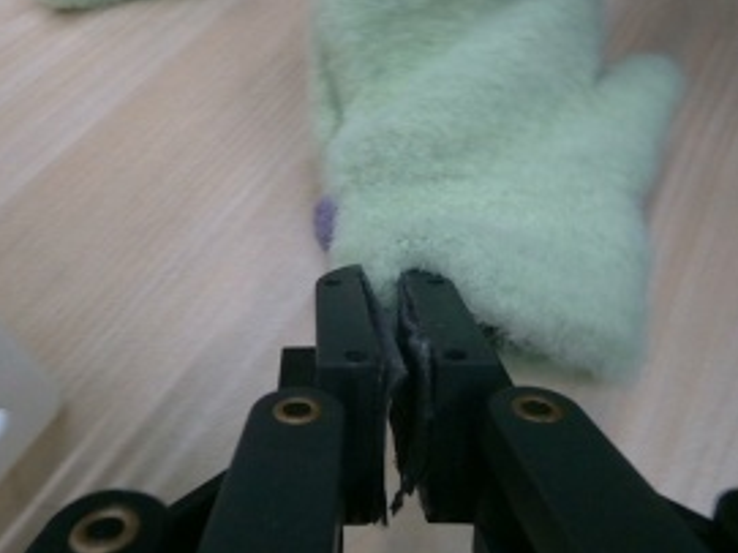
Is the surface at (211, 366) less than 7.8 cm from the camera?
no
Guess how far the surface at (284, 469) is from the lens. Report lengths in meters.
That's 0.060 m.
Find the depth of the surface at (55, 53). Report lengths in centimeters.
Roughly 17.4 cm.
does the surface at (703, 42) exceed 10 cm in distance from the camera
yes
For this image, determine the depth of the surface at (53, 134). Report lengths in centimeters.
The camera is 15.9 cm from the surface at (53, 134).
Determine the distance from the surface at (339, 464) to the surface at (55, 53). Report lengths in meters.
It comes to 0.170 m.
